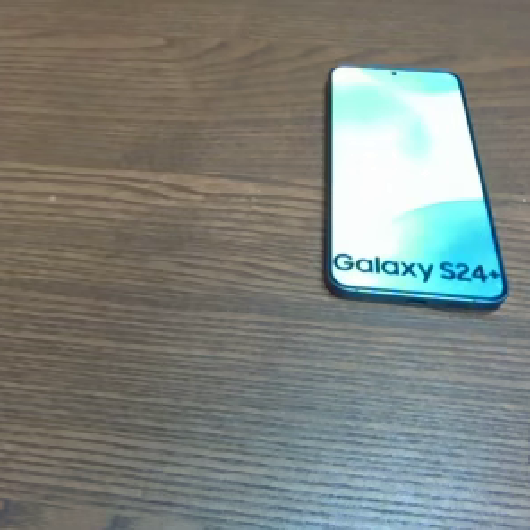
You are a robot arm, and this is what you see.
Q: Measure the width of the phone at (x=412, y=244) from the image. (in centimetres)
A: 7.4 cm
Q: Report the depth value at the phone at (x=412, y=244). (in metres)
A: 0.256 m
